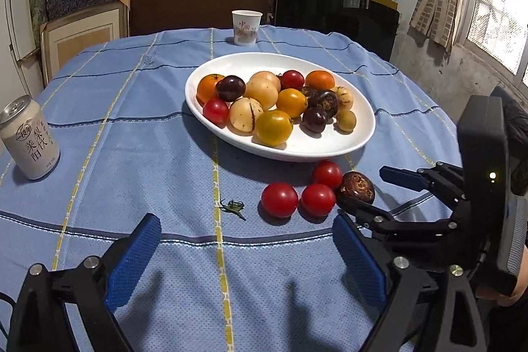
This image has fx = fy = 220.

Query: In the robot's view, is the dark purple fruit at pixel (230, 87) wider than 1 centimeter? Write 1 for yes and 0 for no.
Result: 1
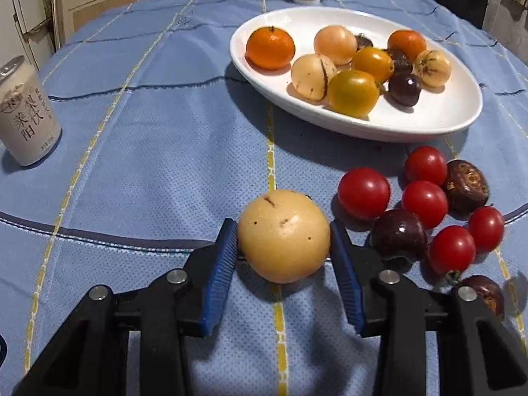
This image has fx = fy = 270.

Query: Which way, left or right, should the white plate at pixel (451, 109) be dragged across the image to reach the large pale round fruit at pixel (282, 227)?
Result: left
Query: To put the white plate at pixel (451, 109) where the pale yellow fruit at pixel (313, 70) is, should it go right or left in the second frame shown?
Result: left
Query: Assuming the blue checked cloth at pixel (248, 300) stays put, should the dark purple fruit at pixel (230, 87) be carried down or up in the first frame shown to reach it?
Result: down
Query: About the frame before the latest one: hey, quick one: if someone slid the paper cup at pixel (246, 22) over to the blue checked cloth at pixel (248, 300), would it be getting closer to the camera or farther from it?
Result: closer
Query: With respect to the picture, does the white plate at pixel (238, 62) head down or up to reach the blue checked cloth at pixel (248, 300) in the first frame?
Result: down
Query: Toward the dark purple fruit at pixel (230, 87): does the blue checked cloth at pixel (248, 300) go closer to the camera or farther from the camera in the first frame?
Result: farther
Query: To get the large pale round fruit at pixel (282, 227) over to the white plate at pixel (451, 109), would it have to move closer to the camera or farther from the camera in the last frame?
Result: farther
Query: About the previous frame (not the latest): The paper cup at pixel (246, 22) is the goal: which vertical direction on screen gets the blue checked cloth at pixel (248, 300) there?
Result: up
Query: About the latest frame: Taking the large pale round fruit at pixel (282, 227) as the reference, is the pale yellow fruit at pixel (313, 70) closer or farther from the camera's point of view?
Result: farther
